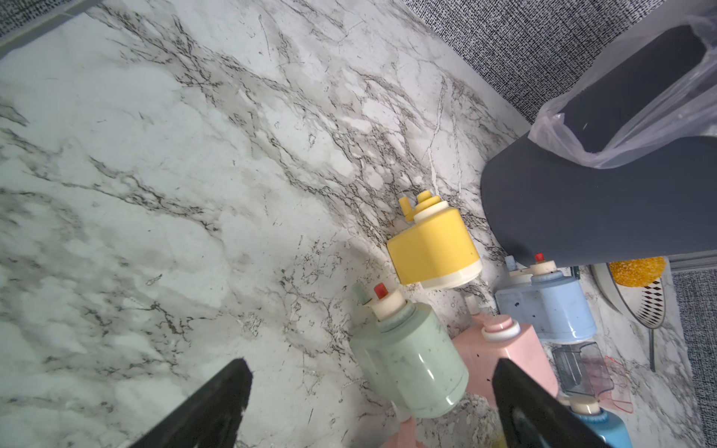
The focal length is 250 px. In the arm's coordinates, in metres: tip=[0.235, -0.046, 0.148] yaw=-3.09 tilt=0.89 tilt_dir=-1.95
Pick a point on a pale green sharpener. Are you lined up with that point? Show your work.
Pale green sharpener: pixel (411, 368)
Spot straight below the gripper: (293, 342)
Error right in the picture ~ 0.058 m
Error up in the picture ~ -0.011 m
Picture right, in the arm's axes = (cos(yaw), sin(yaw)) = (cos(-3.09), sin(-3.09)) = (-0.999, -0.052)
Picture up, in the arm's axes = (-sin(yaw), cos(yaw)) = (0.052, -0.999)
Move = error right * picture right + error up * picture up = 0.058 * (-0.999, -0.052) + (-0.011) * (0.052, -0.999) = (-0.059, 0.008) m
Target = tip + move = (0.235, -0.046) + (-0.059, 0.008) = (0.176, -0.038) m
Length of the move = sqrt((-0.059)**2 + 0.008**2) = 0.060 m
Lined up (within 0.02 m)? 0.060 >= 0.02, so no
